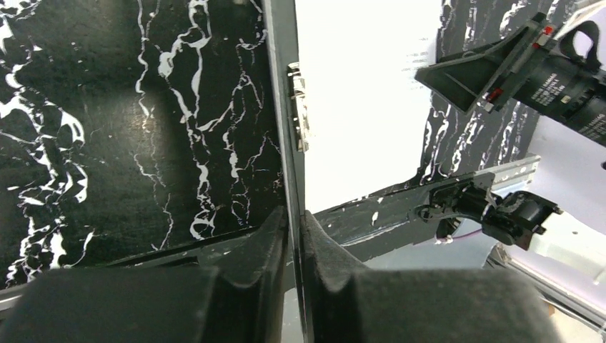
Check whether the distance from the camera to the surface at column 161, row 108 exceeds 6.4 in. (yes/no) yes
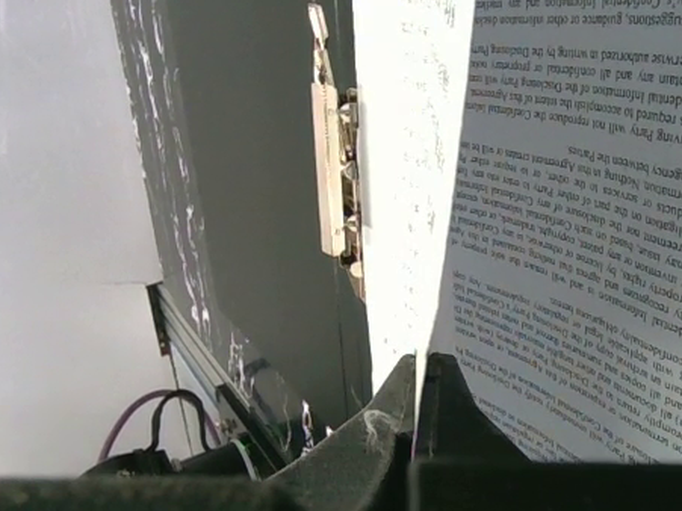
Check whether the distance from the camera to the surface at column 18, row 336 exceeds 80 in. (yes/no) no
